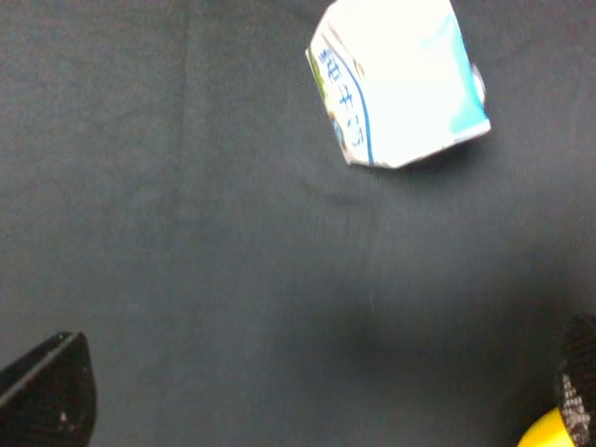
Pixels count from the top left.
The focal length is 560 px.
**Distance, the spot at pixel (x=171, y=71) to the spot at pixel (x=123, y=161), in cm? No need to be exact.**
Roughly 5 cm.

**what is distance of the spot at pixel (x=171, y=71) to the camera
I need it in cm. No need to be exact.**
Its depth is about 29 cm.

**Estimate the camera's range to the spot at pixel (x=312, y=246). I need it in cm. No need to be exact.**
The spot at pixel (x=312, y=246) sits about 31 cm away.

